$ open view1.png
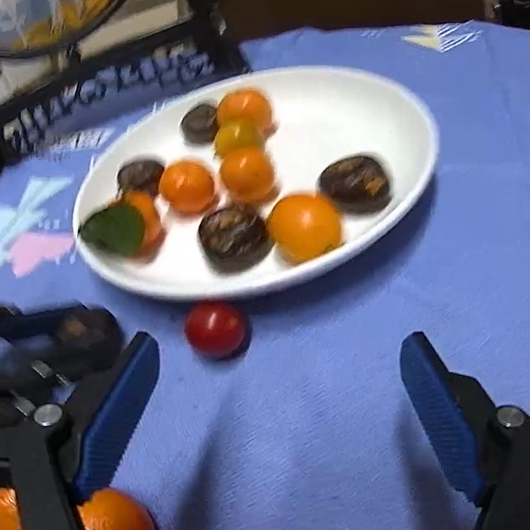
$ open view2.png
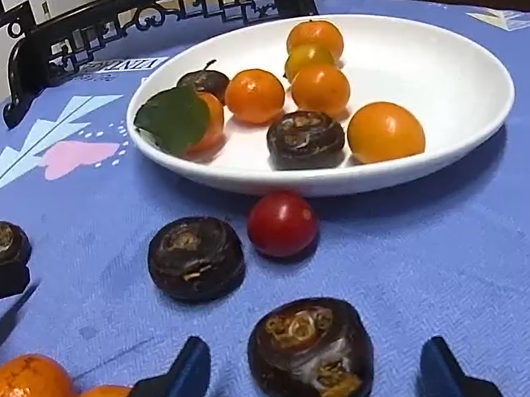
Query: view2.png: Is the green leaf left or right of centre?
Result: Left.
